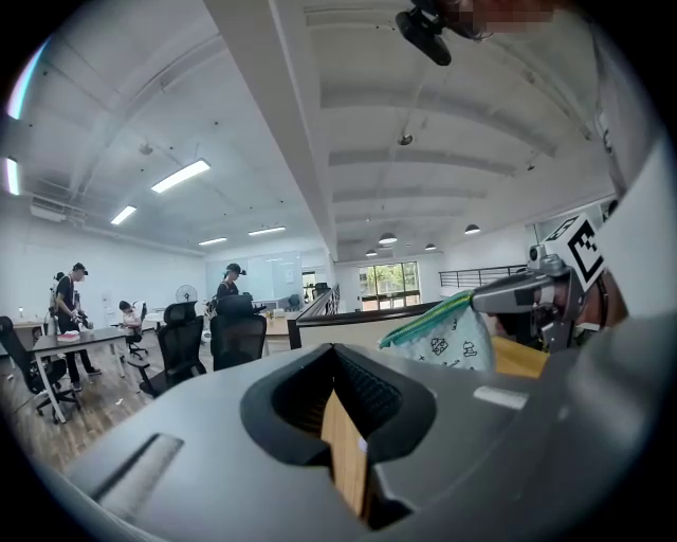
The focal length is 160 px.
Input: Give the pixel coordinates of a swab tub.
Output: not visible
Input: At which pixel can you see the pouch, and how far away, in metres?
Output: 456,329, 0.17m
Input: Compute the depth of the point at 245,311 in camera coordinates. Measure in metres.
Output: 1.14m
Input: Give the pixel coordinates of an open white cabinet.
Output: not found
